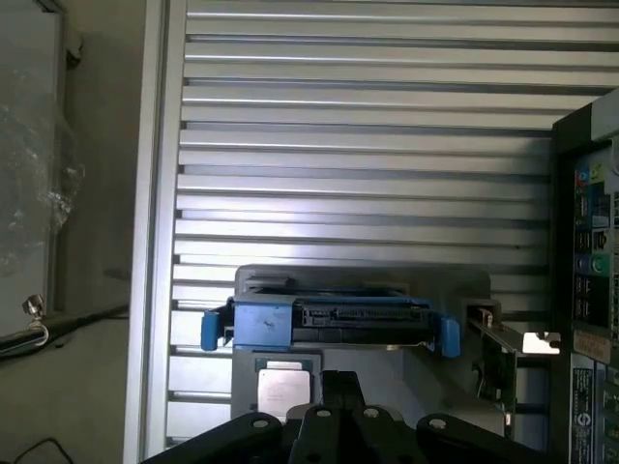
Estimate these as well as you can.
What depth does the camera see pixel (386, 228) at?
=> approx. 328 mm
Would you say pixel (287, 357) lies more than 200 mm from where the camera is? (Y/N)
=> Y
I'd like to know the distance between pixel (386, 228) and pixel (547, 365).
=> approx. 182 mm
